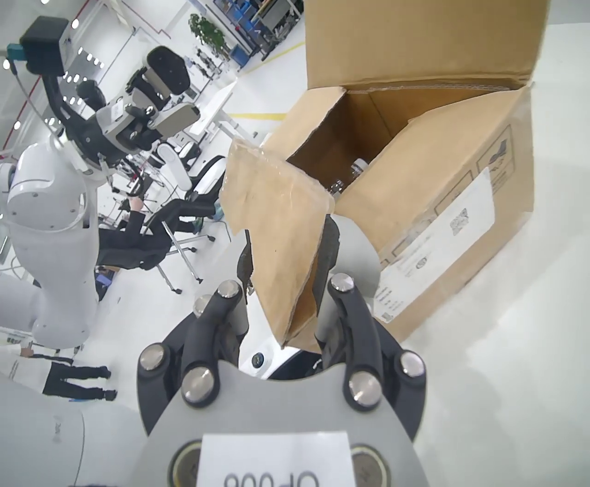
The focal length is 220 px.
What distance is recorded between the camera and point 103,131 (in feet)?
0.775

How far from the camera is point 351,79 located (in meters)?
0.270

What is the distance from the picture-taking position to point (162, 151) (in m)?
2.010

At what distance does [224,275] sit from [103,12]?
8669 millimetres

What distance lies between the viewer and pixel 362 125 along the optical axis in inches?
13.07

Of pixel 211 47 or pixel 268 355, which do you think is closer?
pixel 268 355

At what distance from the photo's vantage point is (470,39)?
5.59 inches

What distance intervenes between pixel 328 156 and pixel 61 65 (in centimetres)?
35.2

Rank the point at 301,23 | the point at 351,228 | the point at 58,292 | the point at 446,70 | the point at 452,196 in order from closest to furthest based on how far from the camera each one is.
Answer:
the point at 351,228
the point at 452,196
the point at 446,70
the point at 58,292
the point at 301,23

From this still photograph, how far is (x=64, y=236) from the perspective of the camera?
0.966 ft

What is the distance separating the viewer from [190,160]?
4.210m

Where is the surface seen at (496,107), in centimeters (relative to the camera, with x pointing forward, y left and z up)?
(13.0, -13.2, 8.2)

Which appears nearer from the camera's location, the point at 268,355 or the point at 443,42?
the point at 443,42

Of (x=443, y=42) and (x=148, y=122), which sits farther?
(x=148, y=122)

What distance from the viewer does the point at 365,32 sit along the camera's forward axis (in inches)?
8.86

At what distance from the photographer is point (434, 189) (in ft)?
0.446

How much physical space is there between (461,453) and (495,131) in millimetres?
260

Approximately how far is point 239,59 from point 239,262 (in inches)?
270.70

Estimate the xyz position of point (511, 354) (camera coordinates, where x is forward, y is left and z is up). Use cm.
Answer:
(18.0, -19.8, -10.7)

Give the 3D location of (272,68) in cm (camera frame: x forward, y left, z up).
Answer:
(384.1, 31.3, 296.4)

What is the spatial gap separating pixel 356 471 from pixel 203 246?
7.895ft

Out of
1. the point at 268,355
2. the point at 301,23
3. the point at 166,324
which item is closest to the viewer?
the point at 268,355

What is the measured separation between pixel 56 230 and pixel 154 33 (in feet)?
24.407
